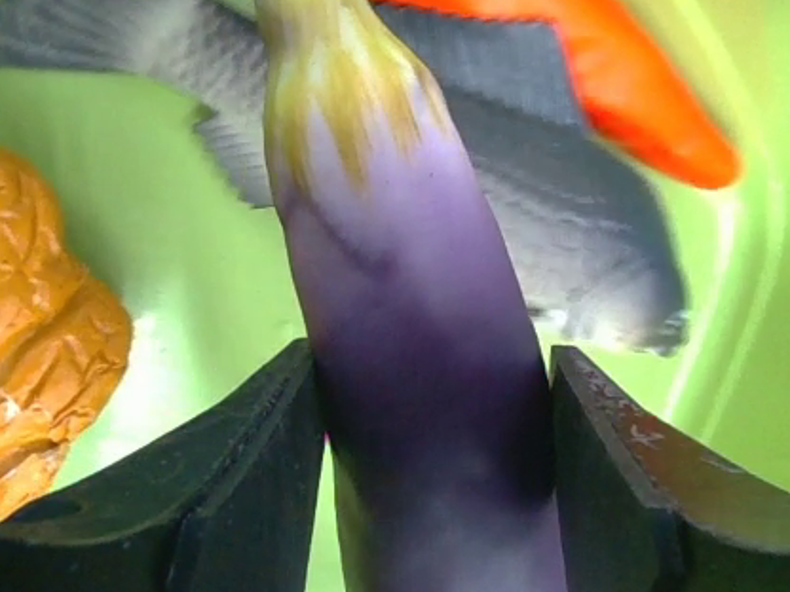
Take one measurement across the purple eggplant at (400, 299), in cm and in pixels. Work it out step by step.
True span: about 3.4 cm
Edges: (305, 318), (516, 278)
Apparent span = sqrt((516 - 305)^2 + (318 - 278)^2) = 215 px
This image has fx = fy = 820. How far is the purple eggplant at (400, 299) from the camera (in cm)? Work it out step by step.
Depth = focal length * true span / apparent span = 820 * 3.4 / 215 = 13.0 cm
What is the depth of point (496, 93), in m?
0.20
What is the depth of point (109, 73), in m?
0.18
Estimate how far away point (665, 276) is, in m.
0.23
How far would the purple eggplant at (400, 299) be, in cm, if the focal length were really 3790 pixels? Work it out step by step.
Depth = focal length * true span / apparent span = 3790 * 3.4 / 215 = 59.9 cm
